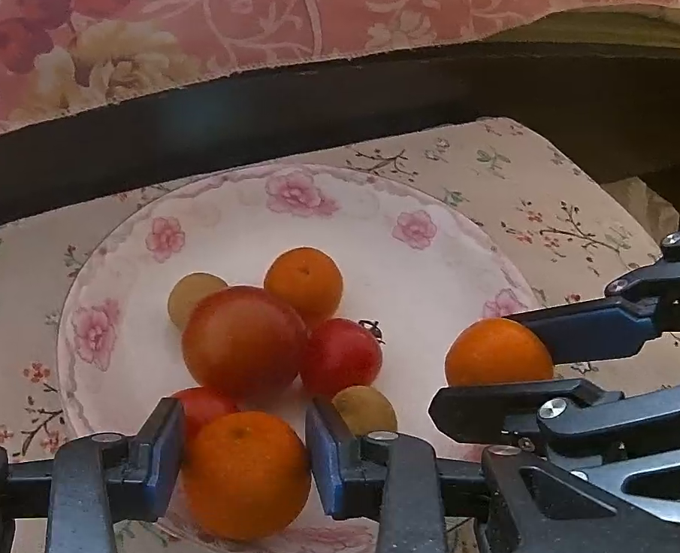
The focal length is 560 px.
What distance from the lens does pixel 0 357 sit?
8.25 inches

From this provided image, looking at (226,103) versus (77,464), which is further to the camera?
(226,103)

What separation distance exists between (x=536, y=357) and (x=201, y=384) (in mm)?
109

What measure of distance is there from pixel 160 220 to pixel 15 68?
0.110 meters

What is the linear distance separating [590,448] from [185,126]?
254 mm

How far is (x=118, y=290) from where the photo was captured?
215 millimetres

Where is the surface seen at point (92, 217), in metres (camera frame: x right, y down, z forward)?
(-0.128, -0.031, 0.273)

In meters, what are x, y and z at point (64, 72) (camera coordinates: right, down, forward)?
(-0.132, -0.102, 0.240)

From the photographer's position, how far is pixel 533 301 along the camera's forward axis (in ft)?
0.714

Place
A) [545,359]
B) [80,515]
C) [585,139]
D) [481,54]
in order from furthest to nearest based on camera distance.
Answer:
1. [585,139]
2. [481,54]
3. [545,359]
4. [80,515]

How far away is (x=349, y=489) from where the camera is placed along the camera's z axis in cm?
10.3

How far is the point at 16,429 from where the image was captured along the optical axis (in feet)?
0.617

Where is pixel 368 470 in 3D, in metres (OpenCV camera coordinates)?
(0.006, 0.038, 0.107)

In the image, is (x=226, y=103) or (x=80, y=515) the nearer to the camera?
(x=80, y=515)

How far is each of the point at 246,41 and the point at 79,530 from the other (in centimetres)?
26.7

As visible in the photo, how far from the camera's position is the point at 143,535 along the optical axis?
0.553 ft

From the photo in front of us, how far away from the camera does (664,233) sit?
29.17 inches

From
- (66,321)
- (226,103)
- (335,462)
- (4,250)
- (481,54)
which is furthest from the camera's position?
(481,54)

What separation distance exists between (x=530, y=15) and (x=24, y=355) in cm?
37.7

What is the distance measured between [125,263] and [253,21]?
0.489 ft

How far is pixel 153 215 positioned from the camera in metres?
0.236

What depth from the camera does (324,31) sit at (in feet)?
0.972

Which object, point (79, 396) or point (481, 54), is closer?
point (79, 396)
